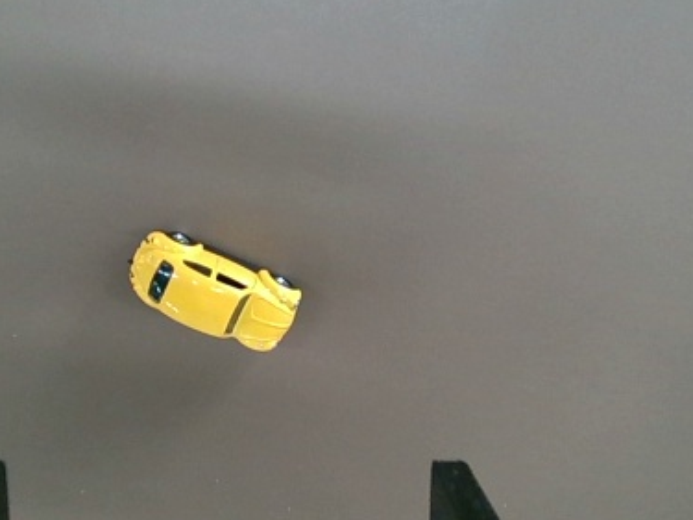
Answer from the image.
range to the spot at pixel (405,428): 50.7 cm
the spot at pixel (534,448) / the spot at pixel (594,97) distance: 24.3 cm
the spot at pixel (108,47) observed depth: 39.5 cm
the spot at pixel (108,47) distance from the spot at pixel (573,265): 31.9 cm
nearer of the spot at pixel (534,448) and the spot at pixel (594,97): the spot at pixel (594,97)
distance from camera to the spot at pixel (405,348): 48.5 cm
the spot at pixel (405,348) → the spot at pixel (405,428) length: 6.0 cm
